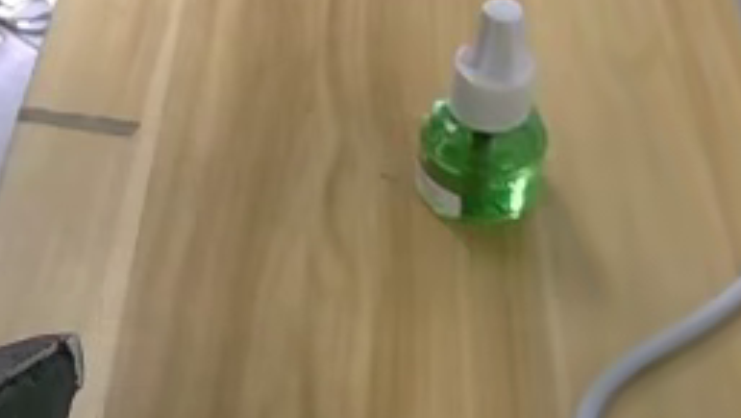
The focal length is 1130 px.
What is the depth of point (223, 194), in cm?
39.1
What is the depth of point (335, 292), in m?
0.367
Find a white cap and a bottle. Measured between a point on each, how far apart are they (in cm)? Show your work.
White cap: at (494, 73), depth ~ 35.5 cm
Bottle: at (480, 134), depth ~ 36.7 cm
Gap in the image plane ~ 1.8 cm
Depth gap = 36.7 - 35.5 = 1.2 cm
Straight-line distance = sqrt(gap in the image plane**2 + depth gap**2) = sqrt(1.8**2 + 1.2**2) = 2.2 cm
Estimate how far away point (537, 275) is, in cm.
37.7
